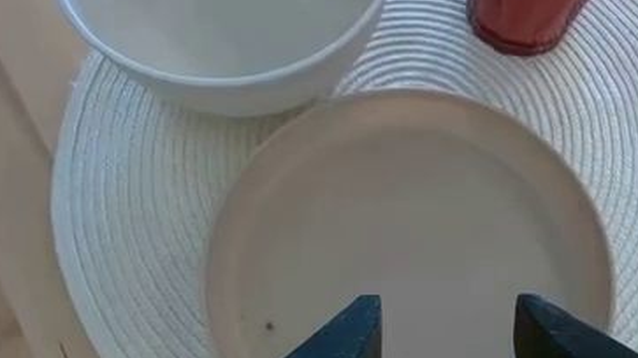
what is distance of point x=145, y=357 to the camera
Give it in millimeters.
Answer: I'd estimate 268 mm.
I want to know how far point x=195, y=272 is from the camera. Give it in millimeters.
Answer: It's 283 mm away.
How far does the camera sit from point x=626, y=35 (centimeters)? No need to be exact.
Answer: It's roughly 32 cm from the lens.
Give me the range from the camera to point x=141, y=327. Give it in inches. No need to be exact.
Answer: 11 in from the camera.
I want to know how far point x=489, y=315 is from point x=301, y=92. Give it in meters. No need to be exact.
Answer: Estimated: 0.13 m.
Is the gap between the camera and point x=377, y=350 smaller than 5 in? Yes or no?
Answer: Yes
